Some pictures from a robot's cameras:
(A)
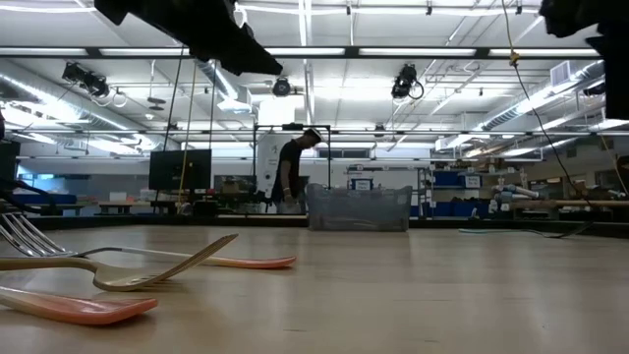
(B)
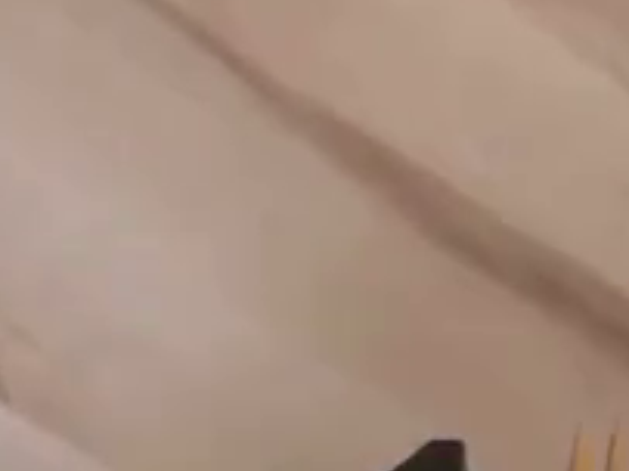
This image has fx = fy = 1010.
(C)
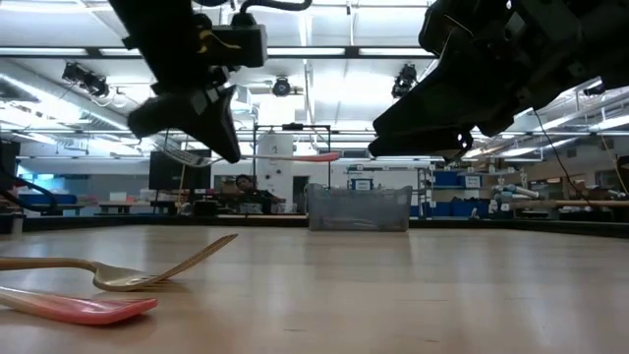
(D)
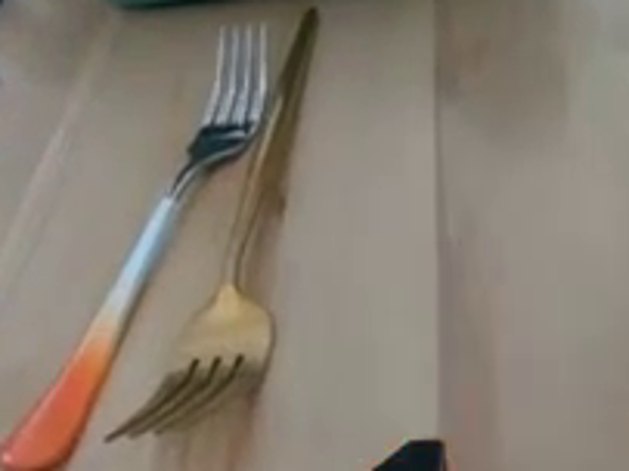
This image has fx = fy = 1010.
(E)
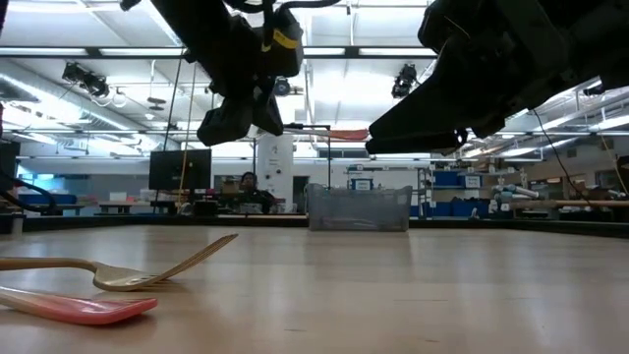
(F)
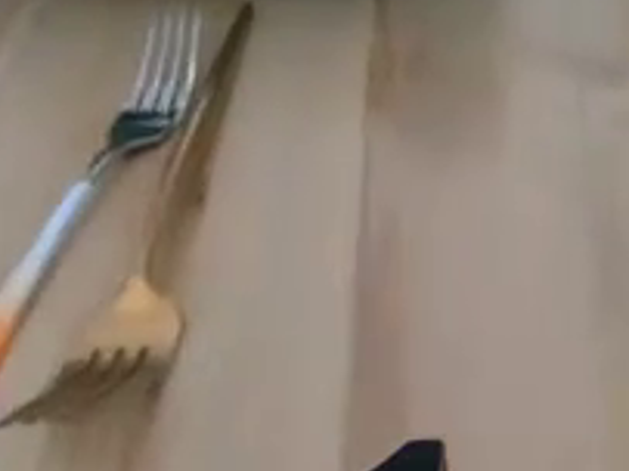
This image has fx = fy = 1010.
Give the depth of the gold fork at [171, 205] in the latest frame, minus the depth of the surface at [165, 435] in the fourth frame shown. 5.5 cm
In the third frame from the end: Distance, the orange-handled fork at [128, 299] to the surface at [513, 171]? approximately 11.4 cm
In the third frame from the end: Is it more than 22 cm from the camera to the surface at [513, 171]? yes
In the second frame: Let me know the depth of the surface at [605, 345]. approximately 22.9 cm
